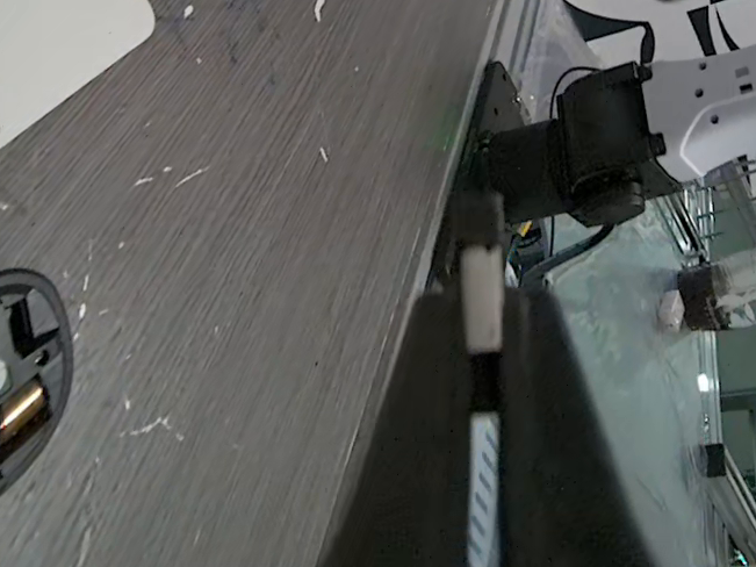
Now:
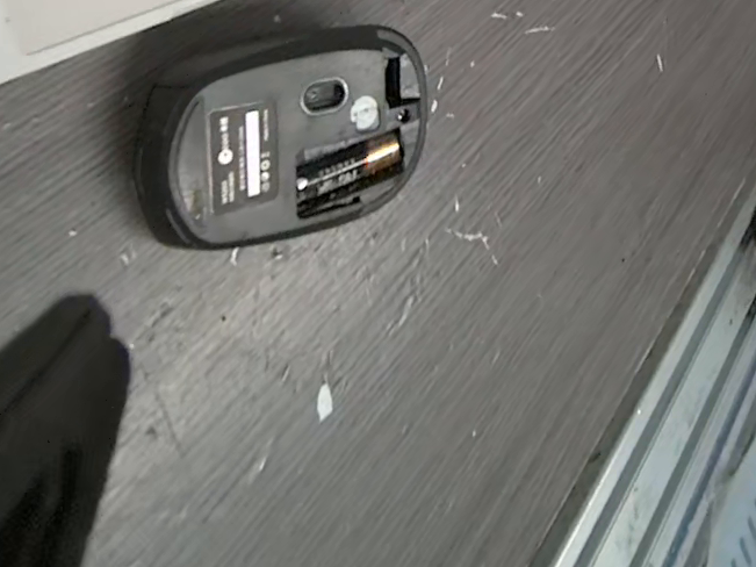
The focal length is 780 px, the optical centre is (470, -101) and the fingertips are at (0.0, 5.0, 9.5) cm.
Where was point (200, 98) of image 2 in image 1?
out of view
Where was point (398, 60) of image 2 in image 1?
[25, 301]
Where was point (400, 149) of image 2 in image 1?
[43, 393]
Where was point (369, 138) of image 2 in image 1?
[3, 402]
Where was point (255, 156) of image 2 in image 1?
out of view
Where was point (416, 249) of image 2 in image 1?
[85, 474]
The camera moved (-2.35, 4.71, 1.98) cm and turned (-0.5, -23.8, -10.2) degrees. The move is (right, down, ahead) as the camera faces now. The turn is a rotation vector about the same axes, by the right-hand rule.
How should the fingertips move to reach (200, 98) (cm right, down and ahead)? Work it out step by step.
In image 1: out of view, so can't triangulate
Depth ≈ 22.0 cm
Right of the camera ≈ -7.6 cm
Down from the camera ≈ 5.3 cm
Offset = (right, down, depth) − fingertips = (-7.6, 5.3, 22.0) − (0.0, 5.0, 9.5) = (-7.6, 0.3, 12.5) cm
Between the fingers? no
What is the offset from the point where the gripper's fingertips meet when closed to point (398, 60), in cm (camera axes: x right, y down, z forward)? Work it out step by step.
In image 1: (25, 301)
Lens distortion: small, but non-square pixels can throw off triangulation
Depth ≈ 26.5 cm
Right of the camera ≈ -2.4 cm
Down from the camera ≈ 5.2 cm
Offset = (right, down, depth) − fingertips = (-2.4, 5.2, 26.5) − (0.0, 5.0, 9.5) = (-2.4, 0.2, 17.0) cm
Between the fingers? no
